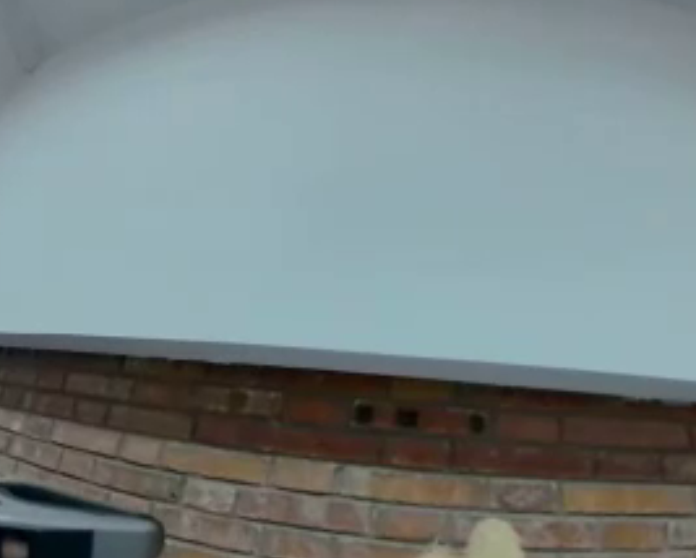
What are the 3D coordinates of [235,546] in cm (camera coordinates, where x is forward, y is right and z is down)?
(58.6, -21.6, 41.7)

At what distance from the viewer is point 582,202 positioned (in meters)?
0.629

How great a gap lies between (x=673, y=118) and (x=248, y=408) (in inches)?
44.25

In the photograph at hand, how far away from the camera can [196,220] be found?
0.835 metres

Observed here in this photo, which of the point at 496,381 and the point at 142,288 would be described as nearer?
the point at 496,381

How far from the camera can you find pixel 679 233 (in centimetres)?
54.5

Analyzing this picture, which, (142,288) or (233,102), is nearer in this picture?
(142,288)

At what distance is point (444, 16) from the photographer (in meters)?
1.158

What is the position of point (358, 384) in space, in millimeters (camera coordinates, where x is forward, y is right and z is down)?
(685, 13, 180)

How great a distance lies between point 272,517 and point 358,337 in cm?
33.2

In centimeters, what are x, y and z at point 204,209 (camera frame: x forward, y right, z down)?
(84.8, -28.7, -14.0)

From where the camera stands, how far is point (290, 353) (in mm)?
624

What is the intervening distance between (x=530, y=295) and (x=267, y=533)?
0.568 metres

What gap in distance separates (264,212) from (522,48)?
0.805 m

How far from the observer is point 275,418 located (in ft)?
2.279

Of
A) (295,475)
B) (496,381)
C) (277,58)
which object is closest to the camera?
(496,381)

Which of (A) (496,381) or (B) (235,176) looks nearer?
(A) (496,381)

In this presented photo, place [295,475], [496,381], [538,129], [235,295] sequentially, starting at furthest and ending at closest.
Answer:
[538,129]
[235,295]
[295,475]
[496,381]

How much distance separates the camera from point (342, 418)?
2.160ft

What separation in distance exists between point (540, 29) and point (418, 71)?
17.39 inches

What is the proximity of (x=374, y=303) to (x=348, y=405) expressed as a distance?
19.2cm

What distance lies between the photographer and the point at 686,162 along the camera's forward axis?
64.2 cm

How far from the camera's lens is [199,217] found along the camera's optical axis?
838 millimetres
